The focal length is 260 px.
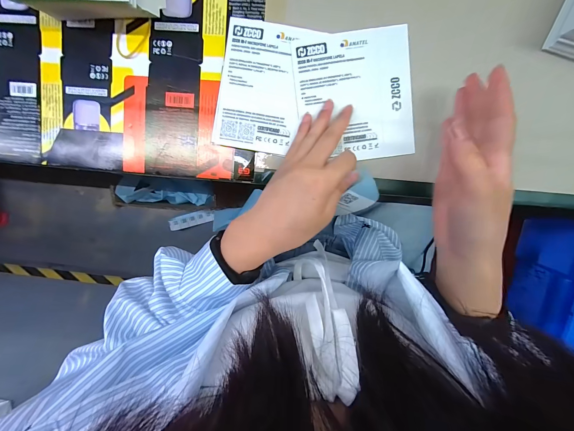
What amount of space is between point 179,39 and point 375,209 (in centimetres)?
33.5

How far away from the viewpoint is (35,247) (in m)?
1.179

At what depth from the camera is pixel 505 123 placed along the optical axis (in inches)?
7.21

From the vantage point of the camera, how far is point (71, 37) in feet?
0.886

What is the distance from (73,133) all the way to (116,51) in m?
0.100

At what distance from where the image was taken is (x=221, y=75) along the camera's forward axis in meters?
0.256

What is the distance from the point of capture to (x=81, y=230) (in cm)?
113.3

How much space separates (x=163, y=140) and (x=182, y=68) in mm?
77

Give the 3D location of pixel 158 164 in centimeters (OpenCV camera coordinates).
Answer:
(-14.0, -5.5, 27.8)

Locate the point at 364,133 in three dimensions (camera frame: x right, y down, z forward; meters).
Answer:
(0.077, -0.082, 0.255)

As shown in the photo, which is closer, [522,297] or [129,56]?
[129,56]

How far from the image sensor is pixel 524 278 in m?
0.501

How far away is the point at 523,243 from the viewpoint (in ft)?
1.678

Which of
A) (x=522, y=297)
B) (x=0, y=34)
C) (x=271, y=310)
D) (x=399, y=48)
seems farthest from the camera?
(x=522, y=297)

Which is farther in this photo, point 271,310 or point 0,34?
point 0,34

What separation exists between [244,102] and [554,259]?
0.571 meters

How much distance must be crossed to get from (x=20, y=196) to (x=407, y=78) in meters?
1.544

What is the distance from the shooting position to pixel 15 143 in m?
0.286

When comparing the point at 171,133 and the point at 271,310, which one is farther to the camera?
the point at 171,133

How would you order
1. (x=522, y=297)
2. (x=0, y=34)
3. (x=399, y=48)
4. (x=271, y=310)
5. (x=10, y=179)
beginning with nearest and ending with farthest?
(x=271, y=310) < (x=399, y=48) < (x=0, y=34) < (x=522, y=297) < (x=10, y=179)

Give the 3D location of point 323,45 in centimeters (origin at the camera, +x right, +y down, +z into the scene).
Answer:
(3.5, -16.2, 24.4)

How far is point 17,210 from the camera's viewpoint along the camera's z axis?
1.133 m

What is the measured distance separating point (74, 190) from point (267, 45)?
4.229ft
